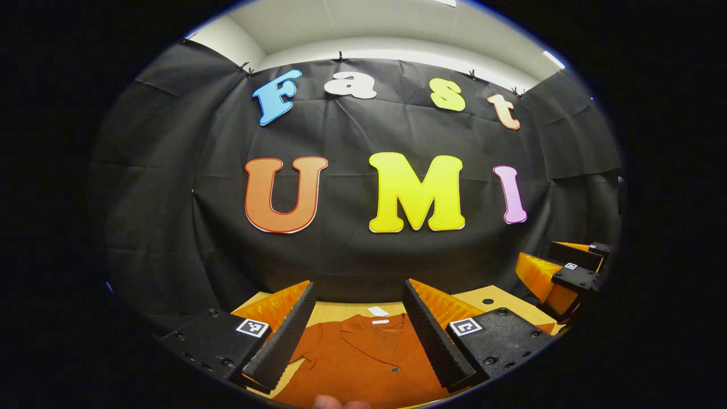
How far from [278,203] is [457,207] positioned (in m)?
0.621

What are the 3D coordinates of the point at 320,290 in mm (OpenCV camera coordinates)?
(-155, 350, 602)

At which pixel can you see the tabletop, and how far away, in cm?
[487,301], 49.7 cm

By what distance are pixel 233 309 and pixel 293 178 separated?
2.460 ft

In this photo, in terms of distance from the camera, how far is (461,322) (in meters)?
0.063

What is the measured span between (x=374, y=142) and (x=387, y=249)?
0.414 m

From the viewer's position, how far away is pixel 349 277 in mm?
580

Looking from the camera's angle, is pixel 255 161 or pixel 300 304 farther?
pixel 255 161

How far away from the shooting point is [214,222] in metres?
0.548

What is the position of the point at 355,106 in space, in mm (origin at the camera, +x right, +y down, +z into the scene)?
(-22, -445, 601)

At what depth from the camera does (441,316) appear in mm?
81

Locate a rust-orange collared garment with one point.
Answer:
(363, 358)

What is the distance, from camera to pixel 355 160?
59.2 cm

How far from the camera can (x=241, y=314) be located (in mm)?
72

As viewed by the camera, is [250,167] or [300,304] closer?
[300,304]

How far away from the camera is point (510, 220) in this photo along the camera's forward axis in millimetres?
575

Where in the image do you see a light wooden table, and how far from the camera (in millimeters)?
(335, 311), 559 millimeters

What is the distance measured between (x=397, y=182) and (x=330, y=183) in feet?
0.722

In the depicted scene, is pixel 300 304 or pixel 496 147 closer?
pixel 300 304

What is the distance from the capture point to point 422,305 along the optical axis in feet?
0.324
